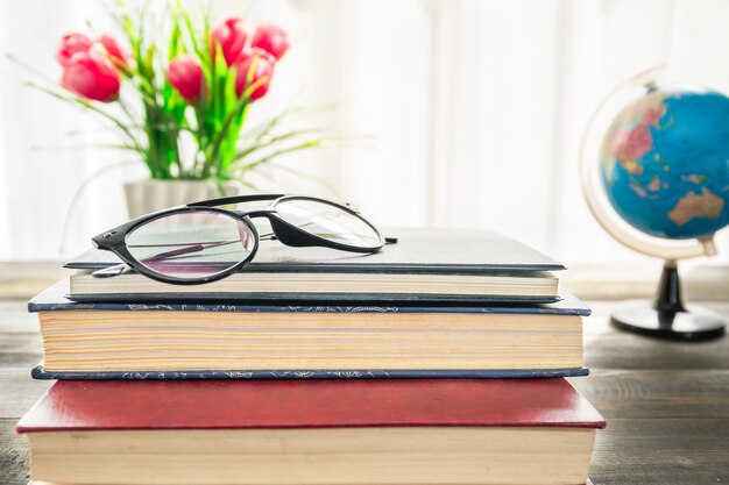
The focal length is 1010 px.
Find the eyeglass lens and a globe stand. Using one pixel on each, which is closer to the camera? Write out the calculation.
Eyeglass lens: at (191, 243), depth ≈ 43.6 cm
Globe stand: at (669, 314), depth ≈ 65.2 cm
Compare the depths: 43.6 < 65.2
Closer to the camera: eyeglass lens
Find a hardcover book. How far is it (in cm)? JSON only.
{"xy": [309, 337], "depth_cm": 40.8}
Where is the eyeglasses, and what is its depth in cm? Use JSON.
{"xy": [232, 236], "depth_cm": 44.2}
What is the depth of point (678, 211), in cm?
64.4
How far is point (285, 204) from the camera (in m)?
0.452
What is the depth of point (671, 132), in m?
0.642
